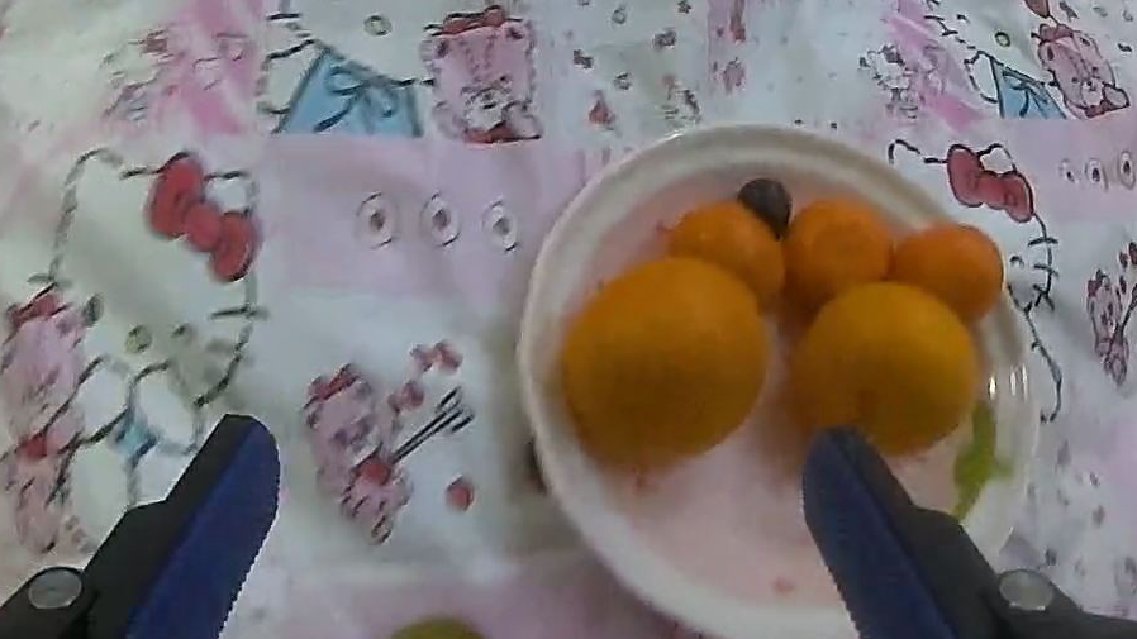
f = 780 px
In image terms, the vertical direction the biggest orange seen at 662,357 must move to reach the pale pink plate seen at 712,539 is down.
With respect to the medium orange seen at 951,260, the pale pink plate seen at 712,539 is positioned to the left in the frame.
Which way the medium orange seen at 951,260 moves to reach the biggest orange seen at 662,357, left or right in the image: left.
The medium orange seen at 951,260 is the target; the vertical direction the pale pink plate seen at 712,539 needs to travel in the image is up.
